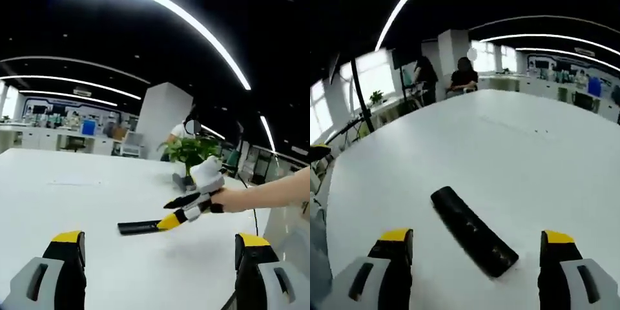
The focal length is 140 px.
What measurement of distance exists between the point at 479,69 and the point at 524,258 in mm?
4752

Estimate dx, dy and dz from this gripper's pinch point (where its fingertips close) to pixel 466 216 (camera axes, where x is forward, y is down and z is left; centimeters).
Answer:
(3.7, 1.3, 2.0)

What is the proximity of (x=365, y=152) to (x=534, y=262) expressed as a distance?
578 mm

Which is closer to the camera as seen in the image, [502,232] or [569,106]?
[502,232]

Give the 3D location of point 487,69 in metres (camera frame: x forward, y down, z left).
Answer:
(3.933, -2.976, -0.718)

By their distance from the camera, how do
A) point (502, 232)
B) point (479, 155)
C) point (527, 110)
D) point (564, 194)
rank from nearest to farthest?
point (502, 232)
point (564, 194)
point (479, 155)
point (527, 110)

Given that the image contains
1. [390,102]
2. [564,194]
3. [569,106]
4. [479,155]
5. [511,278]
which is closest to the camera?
[511,278]

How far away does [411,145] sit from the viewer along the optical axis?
14.93 inches

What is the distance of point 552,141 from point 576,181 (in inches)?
5.60

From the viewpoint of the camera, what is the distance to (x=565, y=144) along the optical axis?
0.911ft

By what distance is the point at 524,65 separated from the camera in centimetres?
409.7

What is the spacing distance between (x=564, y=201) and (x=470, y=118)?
397 millimetres

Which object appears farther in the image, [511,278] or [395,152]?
[395,152]

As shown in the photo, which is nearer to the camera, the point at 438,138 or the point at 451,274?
the point at 451,274

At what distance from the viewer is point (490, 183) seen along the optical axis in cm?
21.8

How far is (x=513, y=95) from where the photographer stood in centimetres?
79.5

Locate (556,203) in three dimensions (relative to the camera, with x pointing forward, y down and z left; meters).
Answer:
(0.159, 0.071, -0.135)

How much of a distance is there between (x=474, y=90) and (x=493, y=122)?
1.864 m

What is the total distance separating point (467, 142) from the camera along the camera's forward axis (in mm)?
338

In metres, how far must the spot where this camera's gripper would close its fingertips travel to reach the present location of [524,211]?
0.076

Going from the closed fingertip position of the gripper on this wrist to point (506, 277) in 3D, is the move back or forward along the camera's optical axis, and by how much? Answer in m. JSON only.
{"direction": "back", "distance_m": 0.025}

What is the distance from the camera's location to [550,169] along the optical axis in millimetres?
219

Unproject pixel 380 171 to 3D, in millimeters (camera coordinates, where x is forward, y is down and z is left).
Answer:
(300, 38, 220)

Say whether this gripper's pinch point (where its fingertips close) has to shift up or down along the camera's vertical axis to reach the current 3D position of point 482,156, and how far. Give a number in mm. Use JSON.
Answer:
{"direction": "up", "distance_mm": 61}

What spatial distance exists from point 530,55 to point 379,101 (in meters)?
5.145

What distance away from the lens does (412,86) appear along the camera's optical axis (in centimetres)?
155.7

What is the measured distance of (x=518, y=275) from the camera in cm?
9.5
